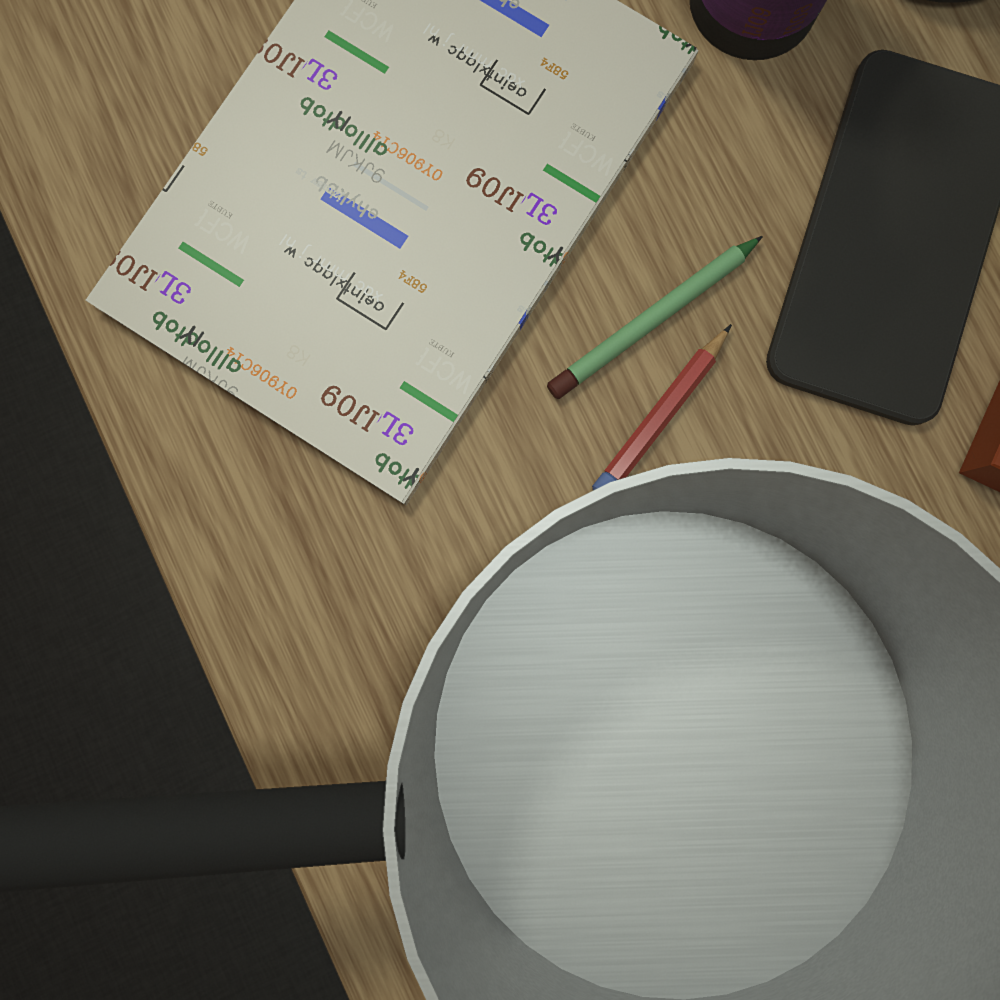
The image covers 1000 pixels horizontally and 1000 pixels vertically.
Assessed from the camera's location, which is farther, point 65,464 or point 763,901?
point 65,464

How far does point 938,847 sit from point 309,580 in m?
0.256

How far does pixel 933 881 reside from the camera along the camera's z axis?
0.328 meters

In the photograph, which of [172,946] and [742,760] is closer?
[742,760]

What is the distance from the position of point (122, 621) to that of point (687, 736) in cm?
90.8

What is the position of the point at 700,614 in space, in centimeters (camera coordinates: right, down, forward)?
(8.0, 4.6, 36.9)

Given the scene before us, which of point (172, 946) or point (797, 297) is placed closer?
point (797, 297)

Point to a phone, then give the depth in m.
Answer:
(894, 241), 0.379 m

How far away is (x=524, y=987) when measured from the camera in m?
0.319

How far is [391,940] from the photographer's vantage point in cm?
36.1

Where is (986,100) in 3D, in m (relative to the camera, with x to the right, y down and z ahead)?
(0.202, -0.166, 0.385)

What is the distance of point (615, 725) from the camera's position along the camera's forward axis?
365mm

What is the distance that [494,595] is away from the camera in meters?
0.370

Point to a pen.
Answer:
[650, 318]

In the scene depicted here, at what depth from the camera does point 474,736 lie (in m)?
0.365

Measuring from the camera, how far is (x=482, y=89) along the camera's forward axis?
0.383 meters

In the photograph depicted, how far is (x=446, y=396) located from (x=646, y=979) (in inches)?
9.42

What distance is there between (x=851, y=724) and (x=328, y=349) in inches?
10.07

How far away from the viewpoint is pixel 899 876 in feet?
1.146
